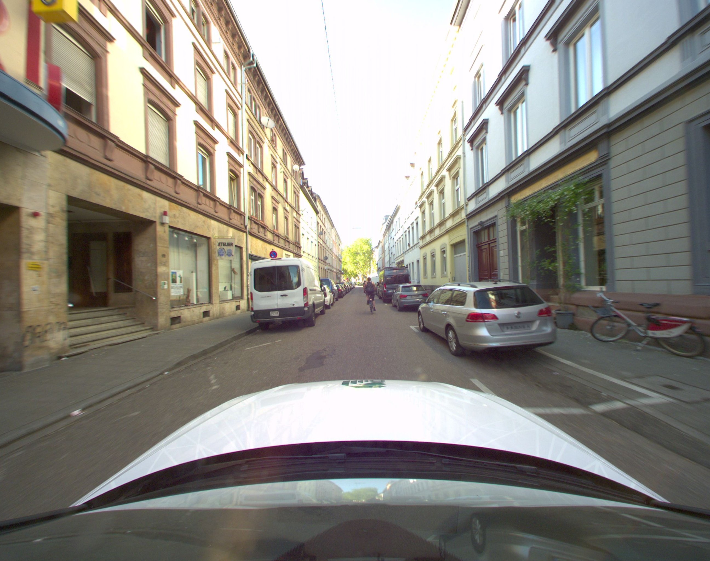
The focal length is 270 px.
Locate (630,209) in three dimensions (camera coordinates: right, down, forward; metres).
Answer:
(5.59, -1.41, 5.49)

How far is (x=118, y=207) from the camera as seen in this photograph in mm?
6943

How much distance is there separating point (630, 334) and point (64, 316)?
38.5ft

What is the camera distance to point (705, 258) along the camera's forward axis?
4.36 meters

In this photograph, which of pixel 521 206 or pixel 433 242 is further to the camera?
pixel 433 242

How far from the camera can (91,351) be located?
5.99 metres

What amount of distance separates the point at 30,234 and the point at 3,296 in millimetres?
1189

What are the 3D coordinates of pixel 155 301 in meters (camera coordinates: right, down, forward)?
(-6.27, 0.68, 8.16)

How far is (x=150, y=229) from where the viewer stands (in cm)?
820

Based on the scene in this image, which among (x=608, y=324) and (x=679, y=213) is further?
(x=608, y=324)

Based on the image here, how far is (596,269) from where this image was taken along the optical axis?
708 cm

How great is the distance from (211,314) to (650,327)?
12.9 meters

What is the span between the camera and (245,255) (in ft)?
47.3

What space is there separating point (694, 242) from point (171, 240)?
13448 millimetres

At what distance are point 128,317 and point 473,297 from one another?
31.8 feet

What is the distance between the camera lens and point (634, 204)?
17.7 ft

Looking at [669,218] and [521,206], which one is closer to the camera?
[669,218]

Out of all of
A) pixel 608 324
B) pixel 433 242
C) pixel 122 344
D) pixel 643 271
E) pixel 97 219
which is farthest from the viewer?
pixel 433 242

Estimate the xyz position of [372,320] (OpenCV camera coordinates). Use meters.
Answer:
(0.49, 1.64, 10.50)

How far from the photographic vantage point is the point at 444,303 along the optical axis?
6.19 meters

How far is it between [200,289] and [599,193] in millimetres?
13660

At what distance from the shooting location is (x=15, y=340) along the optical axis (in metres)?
4.83

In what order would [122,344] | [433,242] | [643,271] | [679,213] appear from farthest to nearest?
[433,242] > [122,344] > [643,271] > [679,213]
